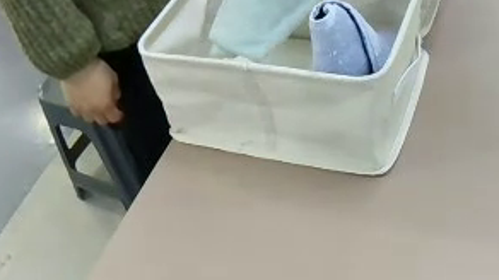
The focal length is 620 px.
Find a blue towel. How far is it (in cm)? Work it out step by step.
Position in the image: (349, 50)
Endpoints: (346, 73), (354, 9)
Size in the image = √((354 − 346)² + (73 − 9)²) = 64 px
Real size ≈ 6.4 cm
Depth = focal length × real size / size in the image = 620 × 6.4 / 64 = 62.0 cm
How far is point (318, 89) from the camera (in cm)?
59.2
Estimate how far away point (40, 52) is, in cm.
72.6
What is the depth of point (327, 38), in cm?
57.4
